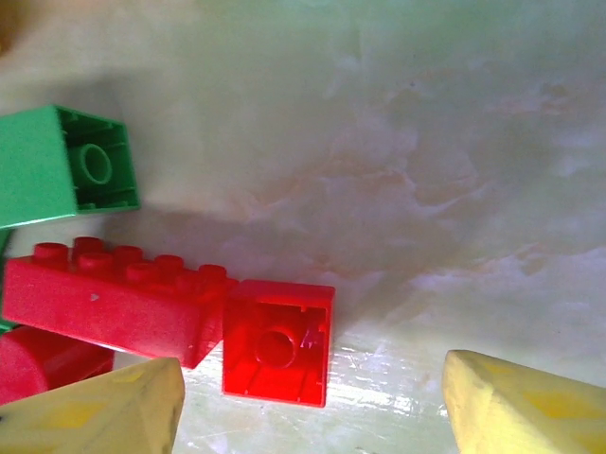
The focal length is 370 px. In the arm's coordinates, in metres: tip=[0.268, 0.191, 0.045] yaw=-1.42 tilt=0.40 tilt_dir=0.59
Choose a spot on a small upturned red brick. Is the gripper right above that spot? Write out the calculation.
Small upturned red brick: pixel (276, 343)
Spot straight below the gripper: (322, 344)
Offset right in the image ≈ -0.013 m
Offset up in the image ≈ 0.000 m
Image right, in the arm's axes = (cos(yaw), sin(yaw)) = (cos(-1.42), sin(-1.42)) = (0.150, -0.989)
Image up, in the arm's axes = (-sin(yaw), cos(yaw)) = (0.989, 0.150)
Move = offset right × image right + offset up × image up = -0.013 × (0.150, -0.989) + 0.000 × (0.989, 0.150) = (-0.002, 0.013) m
New position = tip + move = (0.268, 0.191) + (-0.002, 0.013) = (0.266, 0.204) m
Distance to move = √((-0.002)² + 0.013²) = 0.013 m
Lined up (within 0.02 m)? 0.013 < 0.02, so yes
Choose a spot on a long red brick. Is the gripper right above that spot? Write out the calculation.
Long red brick: pixel (115, 298)
Spot straight below the gripper: (322, 344)
Offset right in the image ≈ -0.057 m
Offset up in the image ≈ 0.017 m
Image right, in the arm's axes = (cos(yaw), sin(yaw)) = (cos(-1.42), sin(-1.42)) = (0.150, -0.989)
Image up, in the arm's axes = (-sin(yaw), cos(yaw)) = (0.989, 0.150)
Move = offset right × image right + offset up × image up = -0.057 × (0.150, -0.989) + 0.017 × (0.989, 0.150) = (0.008, 0.059) m
New position = tip + move = (0.268, 0.191) + (0.008, 0.059) = (0.276, 0.250) m
Distance to move = √(0.008² + 0.059²) = 0.060 m
Lined up (within 0.02 m)? 0.060 ≥ 0.02, so no
